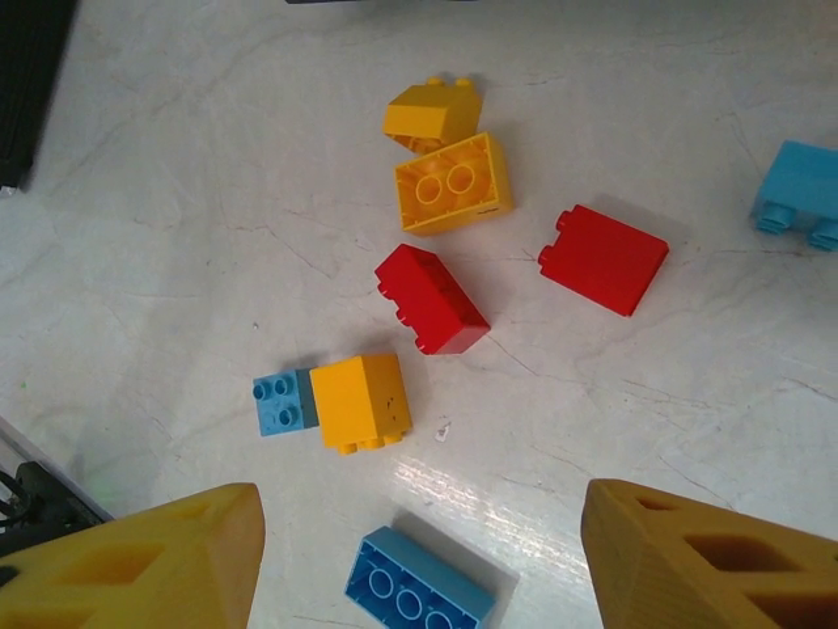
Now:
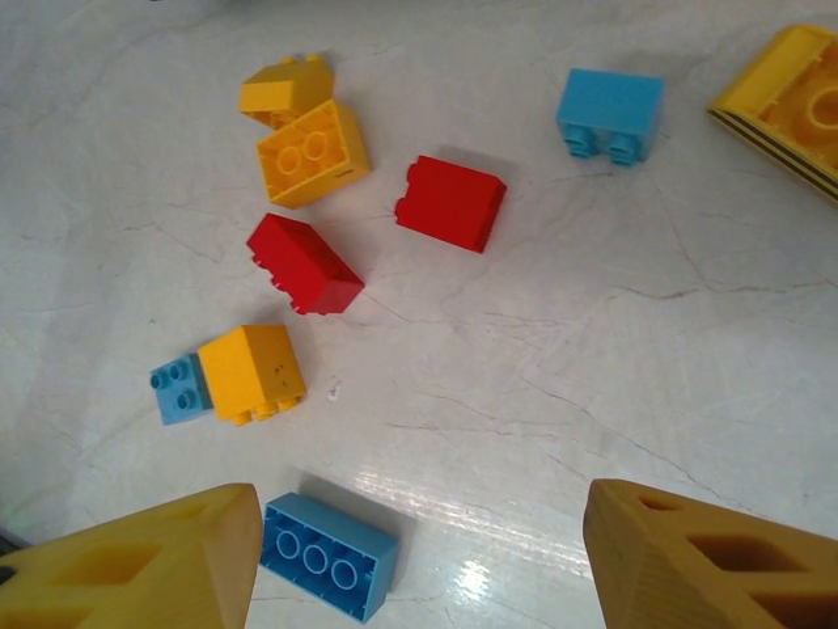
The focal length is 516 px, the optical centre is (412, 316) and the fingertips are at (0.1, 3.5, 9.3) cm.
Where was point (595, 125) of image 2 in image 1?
[805, 208]
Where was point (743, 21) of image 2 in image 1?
out of view
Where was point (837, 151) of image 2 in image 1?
out of view
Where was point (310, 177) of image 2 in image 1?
[452, 211]
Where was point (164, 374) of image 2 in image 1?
[268, 386]
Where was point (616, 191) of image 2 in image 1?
[803, 274]
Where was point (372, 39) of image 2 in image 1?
[531, 68]
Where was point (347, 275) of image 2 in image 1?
[476, 318]
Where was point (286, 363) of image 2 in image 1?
[396, 396]
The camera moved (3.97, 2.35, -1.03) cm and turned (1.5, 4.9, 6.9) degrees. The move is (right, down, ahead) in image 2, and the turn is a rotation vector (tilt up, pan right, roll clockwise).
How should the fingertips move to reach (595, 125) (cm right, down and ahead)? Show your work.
Same point in image 1: (805, 208)
Lens distortion: small
With the camera's turn undone = (805, 208) rotated by (-1.5, -4.9, -6.9) degrees = (724, 187)
Parallax in x = 724 - 595 = 129 px
Pixels from centre = 724 - 412 = 312 px
Depth = (focal length * move right - pixels from centre * move ahead) / parallax = (516 * 3.97 - 312 * (-1.03)) / 129 = (2048.52 - (-321.36)) / 129 = 2369.88 / 129 = 18.4 cm
Right of the camera = (x - centre x) * depth / focal length = (595 - 412) * 18.4 / 516 = 6.5 cm
Down from the camera = (y - centre y) * depth / focal length = (125 - 316) * 18.4 / 516 = -6.8 cm
Offset = (right, down, depth) - fingertips = (6.5, -6.8, 18.4) - (0.1, 3.5, 9.3) = (6.4, -10.3, 9.1) cm
Between the fingers? no
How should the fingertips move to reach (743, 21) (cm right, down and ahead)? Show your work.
Same point in image 1: out of view, so can't triangulate
Depth by eye ≈ 18.5 cm
Right of the camera ≈ 12.0 cm
Down from the camera ≈ -10.7 cm
Offset = (right, down, depth) - fingertips = (12.0, -10.7, 18.5) - (0.1, 3.5, 9.3) = (11.9, -14.2, 9.2) cm
Between the fingers? no
